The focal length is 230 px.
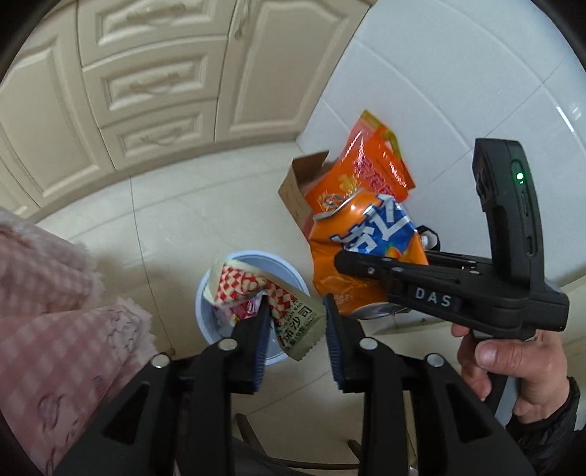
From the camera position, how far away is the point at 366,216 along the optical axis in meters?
0.14

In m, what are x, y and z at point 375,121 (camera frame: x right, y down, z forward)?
(0.239, -0.366, 0.564)

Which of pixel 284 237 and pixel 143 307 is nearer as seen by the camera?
pixel 143 307

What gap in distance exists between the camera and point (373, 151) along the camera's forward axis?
23.71 inches

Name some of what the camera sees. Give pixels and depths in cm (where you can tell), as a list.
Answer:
- round pale-blue trash bin [204,318]: 41.9 cm
- pink checked blanket [55,311]
- cardboard box [297,187]
- red-and-white checked wrapper [271,297]: 11.0 cm
- orange snack bag [370,165]: 62.4 cm

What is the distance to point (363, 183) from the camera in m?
0.66

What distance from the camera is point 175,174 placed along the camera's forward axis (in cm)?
76.7

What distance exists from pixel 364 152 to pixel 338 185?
135 mm

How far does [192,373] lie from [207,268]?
67.7 centimetres

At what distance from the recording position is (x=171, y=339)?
57.2 cm

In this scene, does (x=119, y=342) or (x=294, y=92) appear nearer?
(x=119, y=342)

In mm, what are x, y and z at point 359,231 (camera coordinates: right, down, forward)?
(44, -9, 151)

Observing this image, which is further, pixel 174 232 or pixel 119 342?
pixel 174 232

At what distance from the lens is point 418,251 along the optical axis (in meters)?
0.14

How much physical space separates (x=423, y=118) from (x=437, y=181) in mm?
183

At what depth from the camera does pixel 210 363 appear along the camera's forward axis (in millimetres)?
65

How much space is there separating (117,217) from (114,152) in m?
0.24

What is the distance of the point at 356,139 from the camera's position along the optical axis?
62.9 cm
